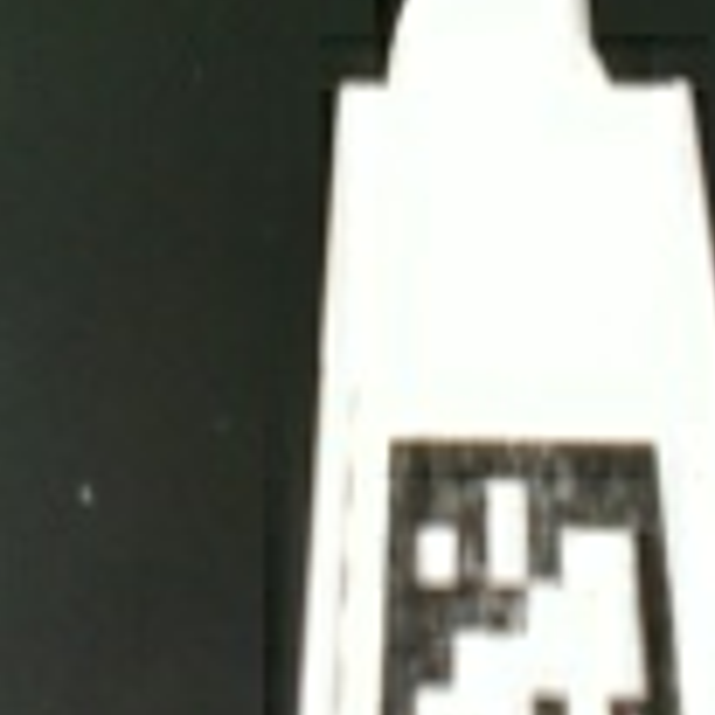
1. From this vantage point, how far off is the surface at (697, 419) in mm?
Approx. 74 millimetres
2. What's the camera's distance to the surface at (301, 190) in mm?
Approx. 136 millimetres
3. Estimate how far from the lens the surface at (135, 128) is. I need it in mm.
Approx. 142 millimetres
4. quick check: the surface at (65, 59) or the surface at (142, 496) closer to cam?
The surface at (142, 496)
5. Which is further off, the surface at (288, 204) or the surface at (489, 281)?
The surface at (288, 204)
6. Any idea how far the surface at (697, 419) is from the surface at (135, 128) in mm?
Approx. 87 millimetres
